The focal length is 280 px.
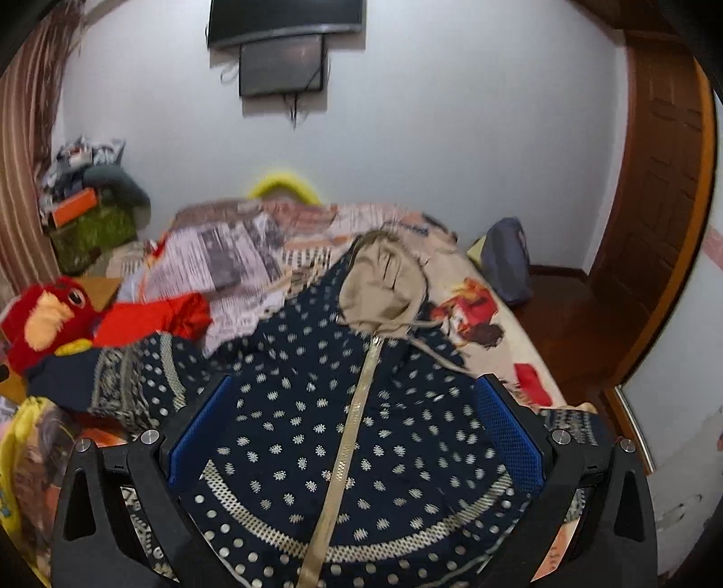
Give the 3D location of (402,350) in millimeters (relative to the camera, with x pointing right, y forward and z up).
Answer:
(59, 324, -61)

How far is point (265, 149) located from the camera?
3.840 ft

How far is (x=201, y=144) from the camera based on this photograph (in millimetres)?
1117

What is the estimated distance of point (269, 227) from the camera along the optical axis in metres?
0.617

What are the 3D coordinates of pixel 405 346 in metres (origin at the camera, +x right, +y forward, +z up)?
(0.063, 0.329, -0.057)

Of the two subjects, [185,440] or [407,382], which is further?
[407,382]

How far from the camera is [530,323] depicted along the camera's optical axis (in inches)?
46.69

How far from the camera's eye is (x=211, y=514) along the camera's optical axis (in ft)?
0.552

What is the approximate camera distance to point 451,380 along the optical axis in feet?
1.007

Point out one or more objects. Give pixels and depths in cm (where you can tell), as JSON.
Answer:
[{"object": "beige hood", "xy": [384, 285], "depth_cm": 43.7}, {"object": "large navy hooded garment", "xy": [352, 407], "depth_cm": 28.8}, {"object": "wooden door", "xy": [655, 181]}, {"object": "backpack", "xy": [506, 258], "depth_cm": 125.7}, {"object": "printed bedsheet", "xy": [474, 290], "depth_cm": 52.1}]

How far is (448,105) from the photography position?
3.410 feet

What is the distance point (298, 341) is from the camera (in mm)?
342

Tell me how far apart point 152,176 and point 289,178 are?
0.839 meters

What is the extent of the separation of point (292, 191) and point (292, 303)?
107.9 cm

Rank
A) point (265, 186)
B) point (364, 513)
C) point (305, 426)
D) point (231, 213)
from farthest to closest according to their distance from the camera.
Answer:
1. point (265, 186)
2. point (231, 213)
3. point (305, 426)
4. point (364, 513)

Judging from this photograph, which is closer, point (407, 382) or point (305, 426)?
point (305, 426)

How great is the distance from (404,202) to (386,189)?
0.114 m

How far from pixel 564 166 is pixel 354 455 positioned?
1.803m
